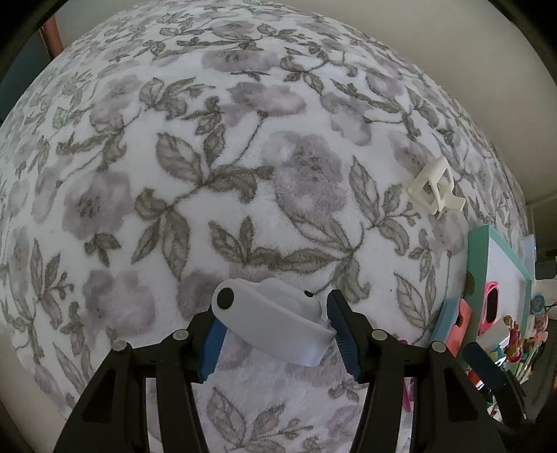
> Which is at less depth: the floral bed at x=209, y=174 or point x=134, y=274?
point x=134, y=274
> Find the real distance, not the image one, between the white plastic clip at x=269, y=322 and the floral bed at x=209, y=174. (in mm)
98
> Camera distance of the white plastic clip at x=269, y=322? (in mm)
78
